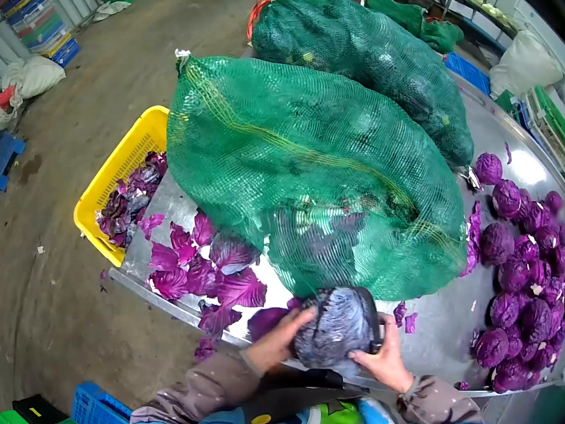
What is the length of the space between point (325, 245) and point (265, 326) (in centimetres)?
19.7

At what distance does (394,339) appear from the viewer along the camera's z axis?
0.324 meters

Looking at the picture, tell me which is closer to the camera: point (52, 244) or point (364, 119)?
point (364, 119)

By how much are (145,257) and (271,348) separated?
1.131 ft

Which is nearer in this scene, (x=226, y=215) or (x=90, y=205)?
(x=226, y=215)

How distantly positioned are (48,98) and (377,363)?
3179 millimetres

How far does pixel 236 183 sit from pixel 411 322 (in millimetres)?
495

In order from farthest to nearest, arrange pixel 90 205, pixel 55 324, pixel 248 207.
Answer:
pixel 55 324 > pixel 90 205 > pixel 248 207

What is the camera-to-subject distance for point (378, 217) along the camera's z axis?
53.0 centimetres

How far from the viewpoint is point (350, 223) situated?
51.8cm

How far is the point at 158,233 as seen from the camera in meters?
0.504

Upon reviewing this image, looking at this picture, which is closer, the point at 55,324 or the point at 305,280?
the point at 305,280

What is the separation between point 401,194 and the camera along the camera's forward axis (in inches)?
19.39

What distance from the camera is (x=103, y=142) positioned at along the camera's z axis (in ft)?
4.581

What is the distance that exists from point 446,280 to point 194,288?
56.1cm

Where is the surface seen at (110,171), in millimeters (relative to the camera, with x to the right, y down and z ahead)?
(-679, -166, 797)

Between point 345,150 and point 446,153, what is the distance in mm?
337

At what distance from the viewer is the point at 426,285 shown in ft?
1.481

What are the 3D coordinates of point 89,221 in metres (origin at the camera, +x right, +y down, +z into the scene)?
(-0.758, 0.040, 0.754)

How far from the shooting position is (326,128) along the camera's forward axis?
0.453 m

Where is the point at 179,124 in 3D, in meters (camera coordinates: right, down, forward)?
(-0.162, -0.142, 0.355)

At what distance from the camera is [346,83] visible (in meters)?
0.465

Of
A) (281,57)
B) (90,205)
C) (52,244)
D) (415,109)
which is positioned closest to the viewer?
(415,109)
